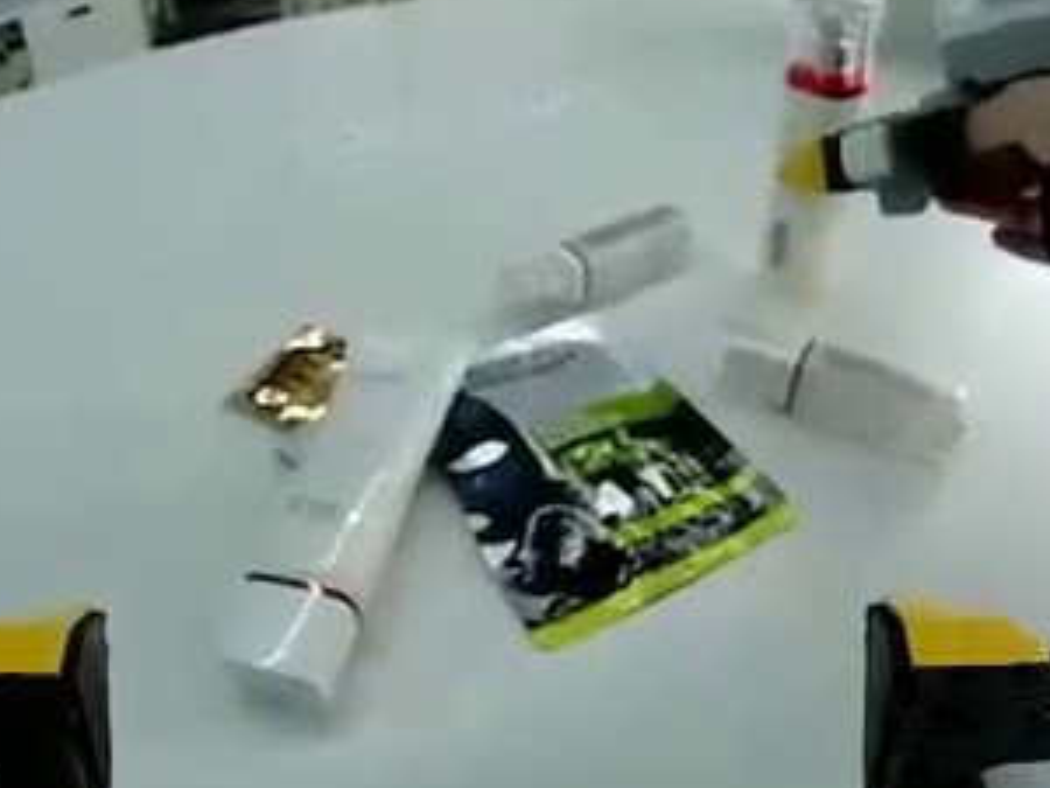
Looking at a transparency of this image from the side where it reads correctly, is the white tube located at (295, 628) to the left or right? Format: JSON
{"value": "left"}

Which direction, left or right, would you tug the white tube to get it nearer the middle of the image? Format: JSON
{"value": "right"}

